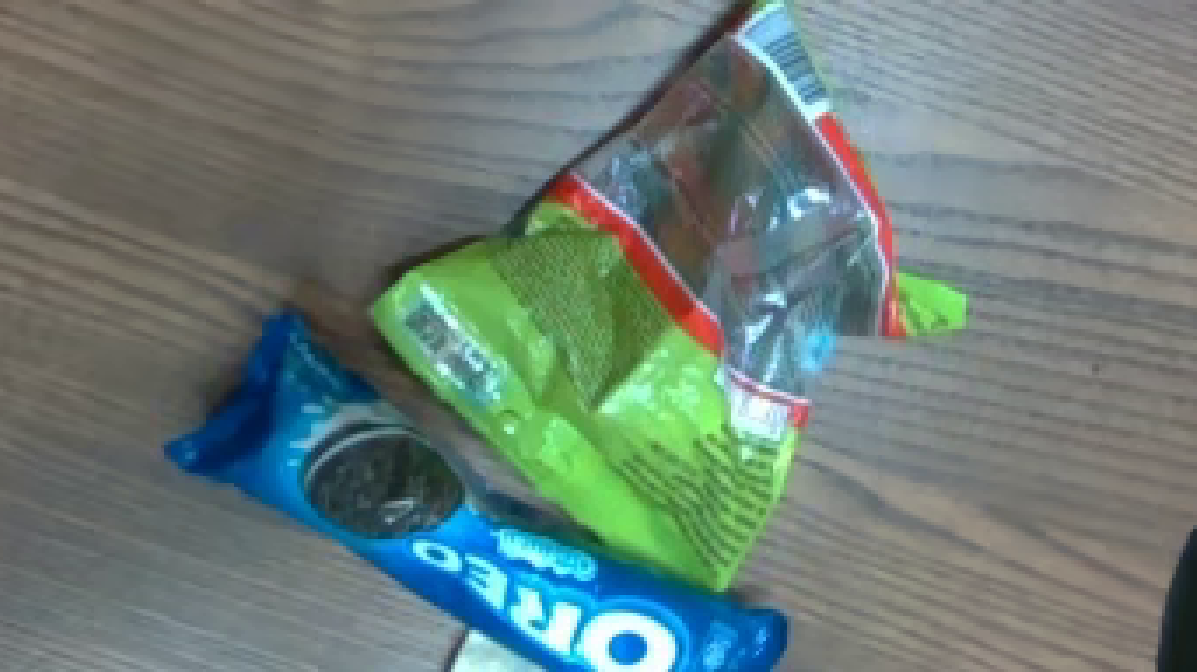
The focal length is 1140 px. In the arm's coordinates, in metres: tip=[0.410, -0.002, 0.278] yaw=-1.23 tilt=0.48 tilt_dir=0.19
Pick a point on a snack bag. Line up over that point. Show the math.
Snack bag: at (624, 334)
Going straight down, the gripper lands at: (476, 311)
Error right in the picture ≈ 0.046 m
Error up in the picture ≈ -0.006 m
Picture right, in the arm's axes = (cos(yaw), sin(yaw)) = (cos(-1.23), sin(-1.23)) = (0.334, -0.942)
Picture up, in the arm's axes = (-sin(yaw), cos(yaw)) = (0.942, 0.334)
Move = error right × picture right + error up × picture up = 0.046 × (0.334, -0.942) + (-0.006) × (0.942, 0.334) = (0.010, -0.045) m
Target = tip + move = (0.410, -0.002) + (0.010, -0.045) = (0.420, -0.047) m
Length of the move = √(0.010² + (-0.045)²) = 0.046 m
Lined up before the move (within 0.02 m)? 0.046 ≥ 0.02, so no
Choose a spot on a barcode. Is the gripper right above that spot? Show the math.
Barcode: at (771, 40)
Going straight down, the gripper lands at: (476, 311)
Error right in the picture ≈ 0.091 m
Error up in the picture ≈ 0.086 m
Picture right, in the arm's axes = (cos(yaw), sin(yaw)) = (cos(-1.23), sin(-1.23)) = (0.334, -0.942)
Picture up, in the arm's axes = (-sin(yaw), cos(yaw)) = (0.942, 0.334)
Move = error right × picture right + error up × picture up = 0.091 × (0.334, -0.942) + 0.086 × (0.942, 0.334) = (0.111, -0.057) m
Target = tip + move = (0.410, -0.002) + (0.111, -0.057) = (0.521, -0.059) m
Length of the move = √(0.111² + (-0.057)²) = 0.125 m
Lined up (within 0.02 m)? 0.125 ≥ 0.02, so no
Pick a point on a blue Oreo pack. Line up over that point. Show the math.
Blue Oreo pack: at (656, 649)
Going straight down, the gripper lands at: (476, 311)
Error right in the picture ≈ 0.056 m
Error up in the picture ≈ -0.100 m
Picture right, in the arm's axes = (cos(yaw), sin(yaw)) = (cos(-1.23), sin(-1.23)) = (0.334, -0.942)
Picture up, in the arm's axes = (-sin(yaw), cos(yaw)) = (0.942, 0.334)
Move = error right × picture right + error up × picture up = 0.056 × (0.334, -0.942) + (-0.100) × (0.942, 0.334) = (-0.075, -0.086) m
Target = tip + move = (0.410, -0.002) + (-0.075, -0.086) = (0.335, -0.088) m
Length of the move = √((-0.075)² + (-0.086)²) = 0.114 m
Lined up before the move (within 0.02 m)? 0.114 ≥ 0.02, so no
